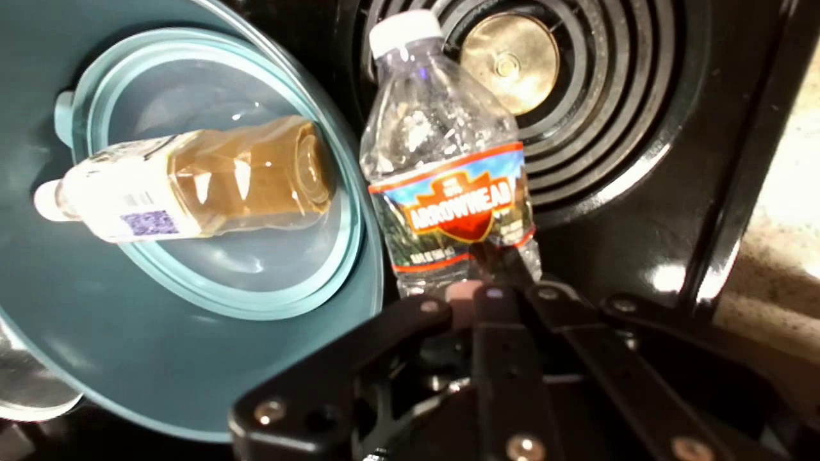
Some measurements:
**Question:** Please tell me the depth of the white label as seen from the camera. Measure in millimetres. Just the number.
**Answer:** 286

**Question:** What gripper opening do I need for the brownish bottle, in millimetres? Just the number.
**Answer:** 63

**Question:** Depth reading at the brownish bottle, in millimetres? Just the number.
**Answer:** 272

